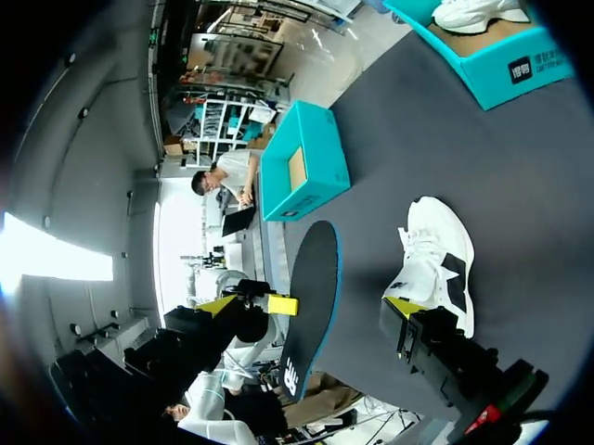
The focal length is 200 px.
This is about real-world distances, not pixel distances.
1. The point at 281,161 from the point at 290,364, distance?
I'd say 81.0cm.
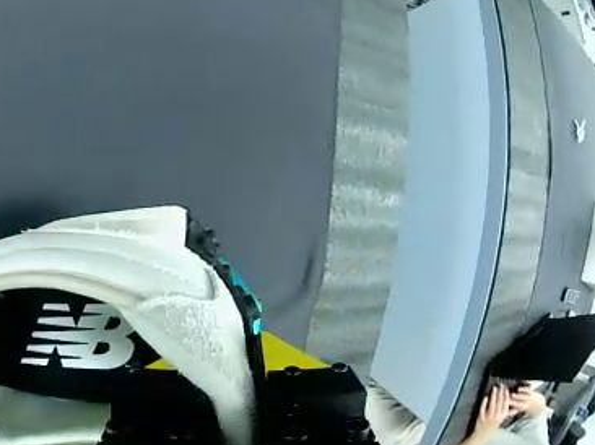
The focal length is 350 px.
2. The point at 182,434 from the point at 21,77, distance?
I'd say 38.0cm.
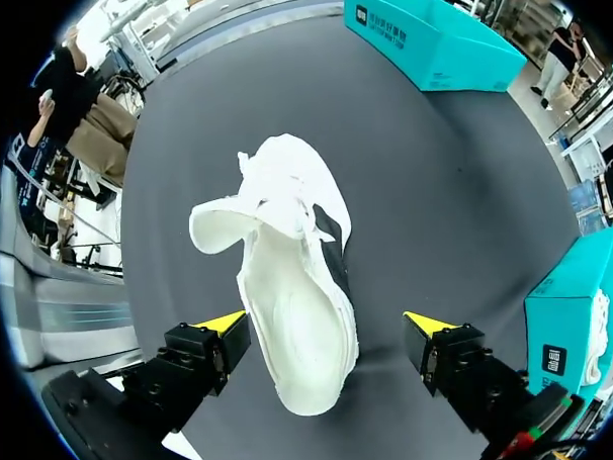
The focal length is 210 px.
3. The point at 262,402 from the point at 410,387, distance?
I'd say 19.9cm.
